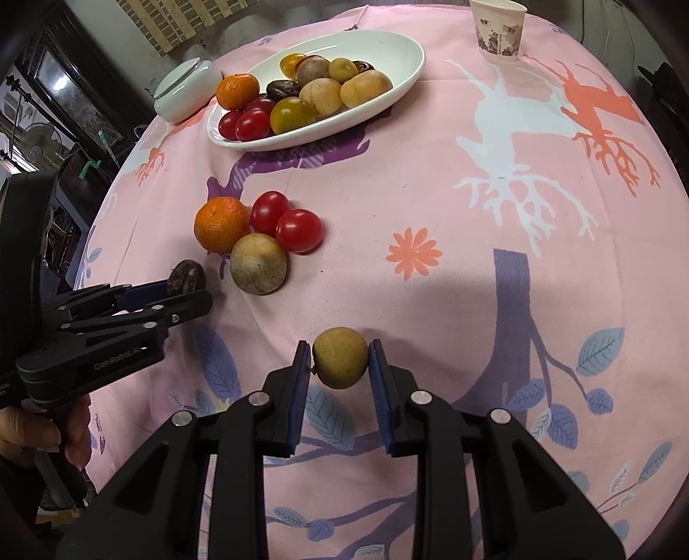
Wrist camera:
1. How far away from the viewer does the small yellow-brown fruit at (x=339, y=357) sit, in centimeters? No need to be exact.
The image puts the small yellow-brown fruit at (x=339, y=357) at a depth of 11 cm.
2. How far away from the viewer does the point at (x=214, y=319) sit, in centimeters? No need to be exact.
The image puts the point at (x=214, y=319) at a depth of 19 cm.
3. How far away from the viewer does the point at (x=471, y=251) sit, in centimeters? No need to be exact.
The image puts the point at (x=471, y=251) at a depth of 15 cm.
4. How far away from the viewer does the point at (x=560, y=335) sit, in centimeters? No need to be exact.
The image puts the point at (x=560, y=335) at a depth of 11 cm.
